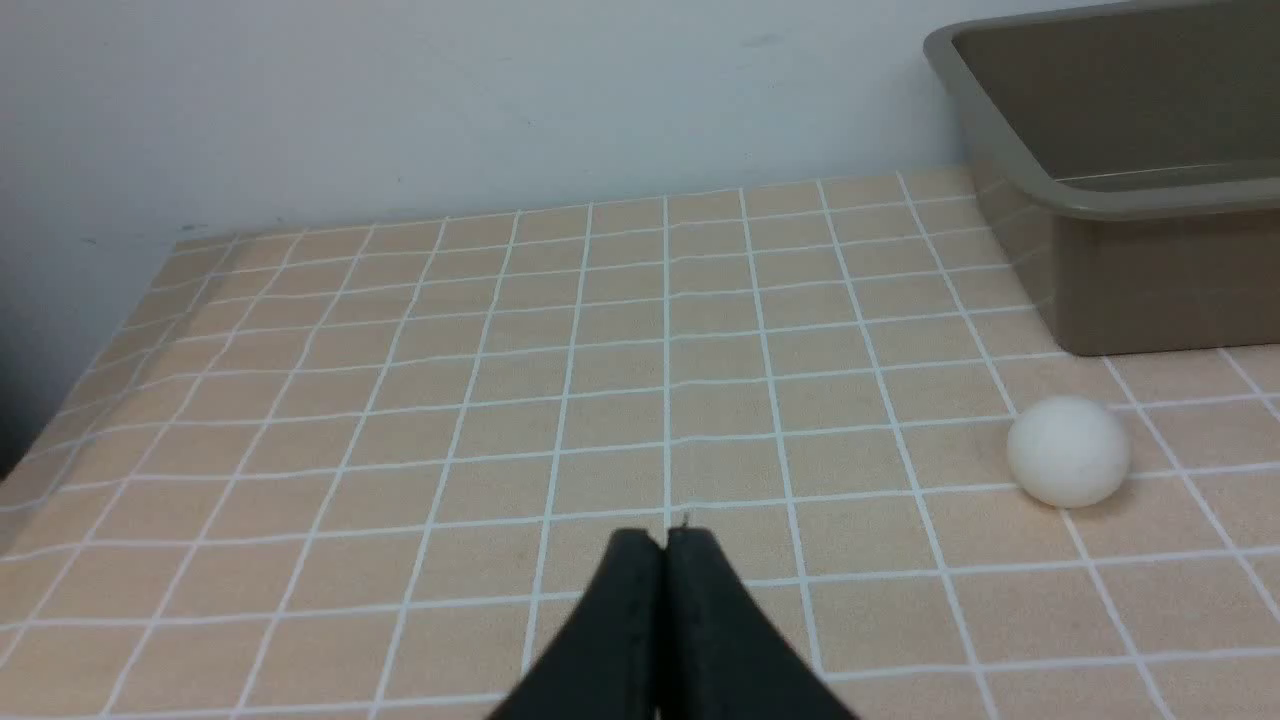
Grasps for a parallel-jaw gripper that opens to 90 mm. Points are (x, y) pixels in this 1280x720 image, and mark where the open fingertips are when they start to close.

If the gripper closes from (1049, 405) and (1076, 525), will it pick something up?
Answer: No

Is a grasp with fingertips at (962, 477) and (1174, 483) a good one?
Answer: Yes

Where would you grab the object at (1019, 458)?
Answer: [[973, 450], [1158, 491]]

